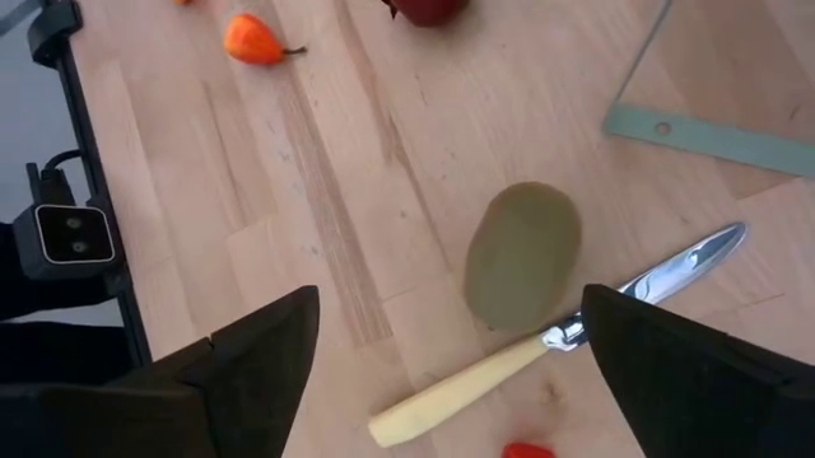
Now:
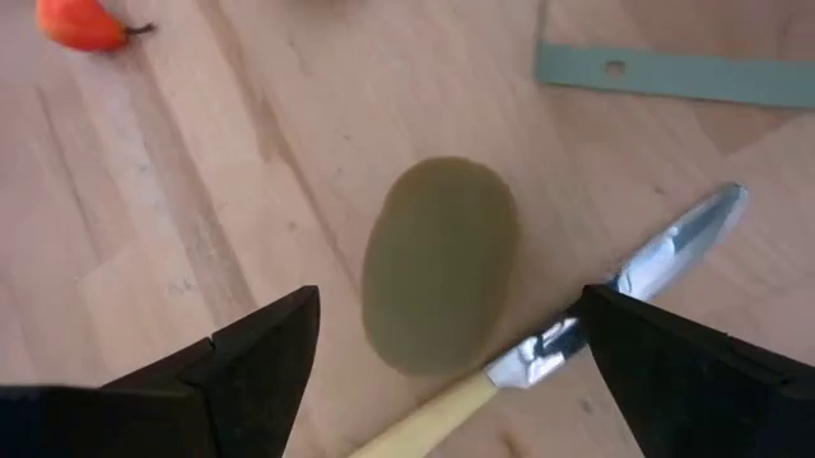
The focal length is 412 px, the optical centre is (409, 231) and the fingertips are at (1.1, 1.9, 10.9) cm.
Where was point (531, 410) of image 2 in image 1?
[569, 367]
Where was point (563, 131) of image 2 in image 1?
[620, 170]
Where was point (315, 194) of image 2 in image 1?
[423, 193]
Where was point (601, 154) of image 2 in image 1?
[646, 190]
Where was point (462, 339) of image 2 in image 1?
[532, 308]
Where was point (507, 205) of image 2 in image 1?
[574, 222]
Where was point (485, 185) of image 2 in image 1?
[565, 207]
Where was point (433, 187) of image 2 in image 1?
[529, 204]
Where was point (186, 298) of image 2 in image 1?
[313, 259]
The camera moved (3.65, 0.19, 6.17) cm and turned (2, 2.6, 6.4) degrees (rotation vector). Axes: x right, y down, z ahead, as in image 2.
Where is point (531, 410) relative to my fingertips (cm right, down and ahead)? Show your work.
In image 1: (569, 367)
Lens distortion: small
With the camera's turn undone = (569, 367) rotated by (-2, -2.6, -6.4) degrees = (564, 363)
Shift in y = 363 − 410 = -47 px
Pixels from centre = 363 − 231 = 132 px
Depth = (focal length × move down − pixels from centre × move ahead) / shift = (412 × 0.19 − 132 × 6.17) / (-47) = (78.28 − 814.44) / (-47) = -736.16 / (-47) = 15.7 cm
Right of the camera = (x − centre x) × depth / focal length = (531 − 409) × 15.7 / 412 = 4.6 cm
Down from the camera = (y − centre y) × depth / focal length = (410 − 231) × 15.7 / 412 = 6.8 cm
From the fingertips = (right, down, depth) − fingertips = (4.6, 6.8, 15.7) − (1.1, 1.9, 10.9) = (3.5, 4.9, 4.8) cm
Would closing now pinch that exact spot? no
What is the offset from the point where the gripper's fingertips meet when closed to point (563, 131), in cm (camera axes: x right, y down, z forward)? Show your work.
In image 1: (620, 170)
Lens distortion: small
With the camera's turn undone = (620, 170) rotated by (-2, -2.6, -6.4) degrees = (589, 164)
Shift in y = 164 − 131 = 33 px
Pixels from centre = 164 − 231 = -67 px
Depth = (focal length × move down − pixels from centre × move ahead) / shift = (412 × 0.19 − (-67) × 6.17) / 33 = (78.28 − (-413.39)) / 33 = 491.67 / 33 = 14.9 cm
Right of the camera = (x − centre x) × depth / focal length = (563 − 409) × 14.9 / 412 = 5.6 cm
Down from the camera = (y − centre y) × depth / focal length = (131 − 231) × 14.9 / 412 = -3.6 cm
From the fingertips = (right, down, depth) − fingertips = (5.6, -3.6, 14.9) − (1.1, 1.9, 10.9) = (4.5, -5.5, 4.0) cm
Would closing now pinch that exact spot? no
